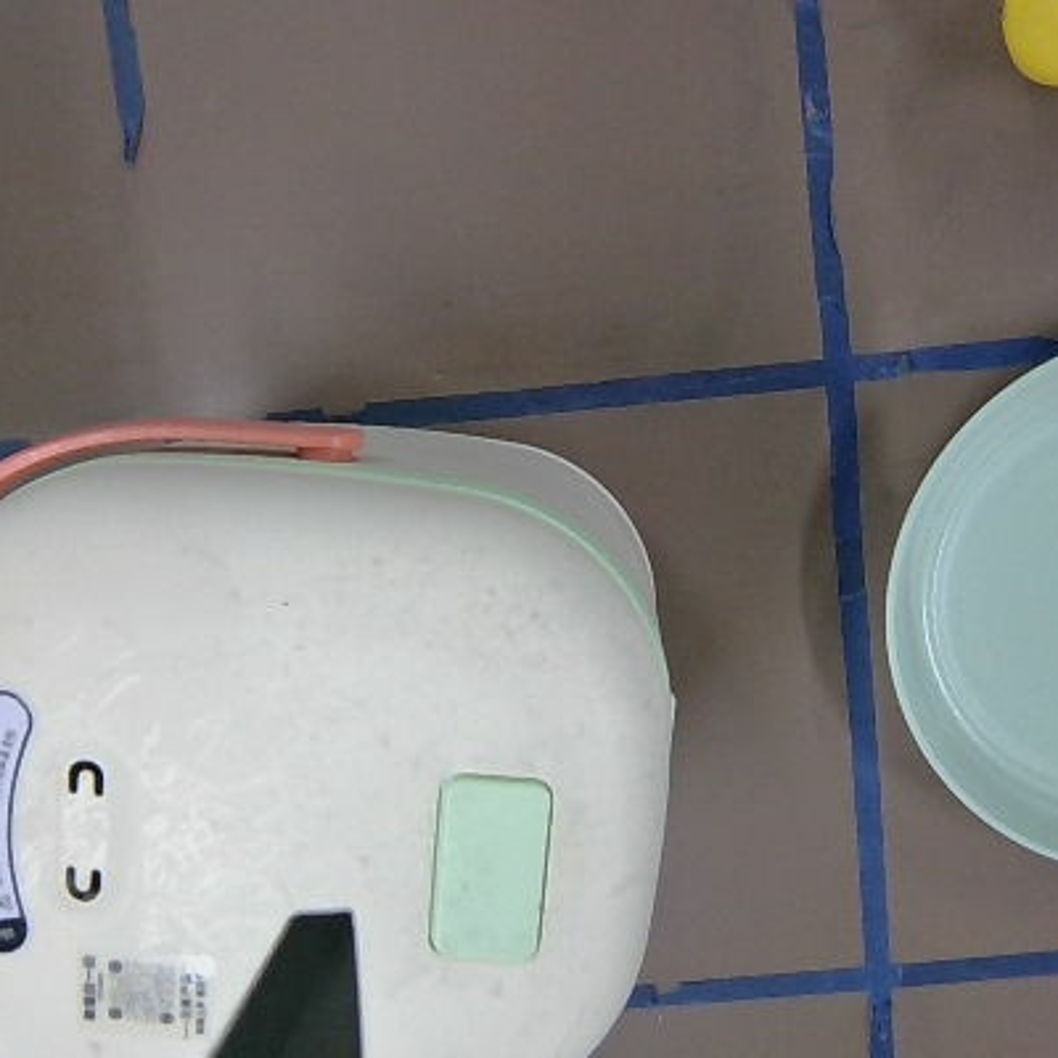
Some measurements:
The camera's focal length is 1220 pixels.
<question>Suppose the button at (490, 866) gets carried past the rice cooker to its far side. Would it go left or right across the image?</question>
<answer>Left</answer>
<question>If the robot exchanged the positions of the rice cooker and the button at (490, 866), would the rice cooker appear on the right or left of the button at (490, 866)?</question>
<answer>Right</answer>
